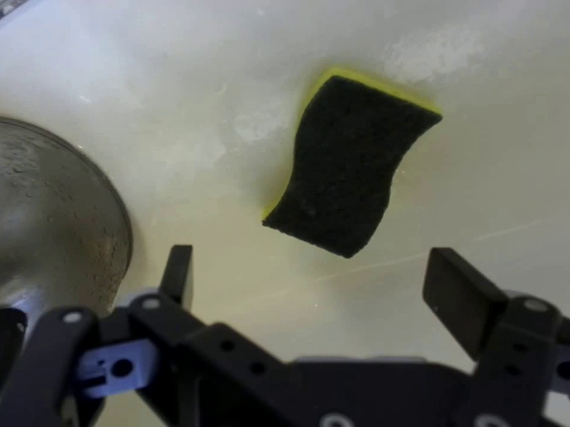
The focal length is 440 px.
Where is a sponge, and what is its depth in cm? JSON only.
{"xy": [363, 123], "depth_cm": 25.8}
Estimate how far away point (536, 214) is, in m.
0.296
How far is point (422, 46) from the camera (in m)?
0.247
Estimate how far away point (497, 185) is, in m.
0.288
